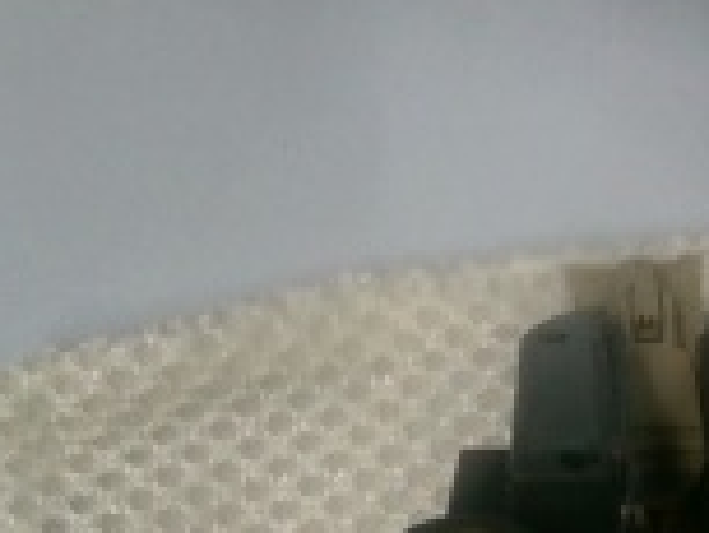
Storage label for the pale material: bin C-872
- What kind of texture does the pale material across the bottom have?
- It has a mesh-like texture with rows of small rounded dimples.
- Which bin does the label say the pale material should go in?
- It should go in bin C-872.
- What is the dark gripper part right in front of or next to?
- The cream-coloured mesh material
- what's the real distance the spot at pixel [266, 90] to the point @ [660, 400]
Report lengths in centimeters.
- 7.6 cm.
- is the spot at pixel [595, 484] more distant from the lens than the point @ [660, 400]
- Nope.
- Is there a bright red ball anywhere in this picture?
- No, there is no red ball in view.
